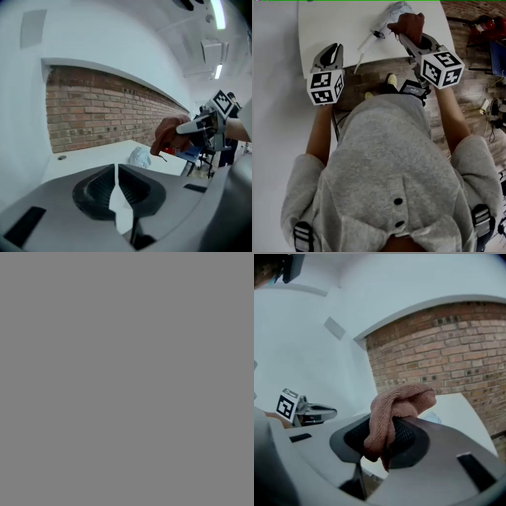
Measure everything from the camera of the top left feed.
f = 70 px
**Question:** Is it the case that the point at (84, 84) is closer to the camera than the point at (164, 134)? Format: JSON
**Answer:** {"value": false}

**Question:** Say how far the point at (164, 134) is from the point at (84, 84). (in centimetres) Format: JSON
**Answer:** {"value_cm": 67.2}

**Question:** Estimate the distance between the camera and the point at (153, 174). (in centimetres) Format: JSON
**Answer:** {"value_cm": 7.2}

**Question:** How far does the camera sit from the brick wall at (96, 109) in centimetres? Format: JSON
**Answer:** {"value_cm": 62.4}

**Question:** Tell me which of the point at (65, 129) and the point at (144, 106) sits nearer to the lens. Format: JSON
**Answer:** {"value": "point at (65, 129)"}

**Question:** Estimate how far from the lens the point at (163, 90) is. (in centimetres) Format: JSON
**Answer:** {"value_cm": 111.4}

**Question:** Distance from the brick wall at (96, 109) to the point at (163, 90) in centimetres? Format: JSON
**Answer:** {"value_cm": 109.2}

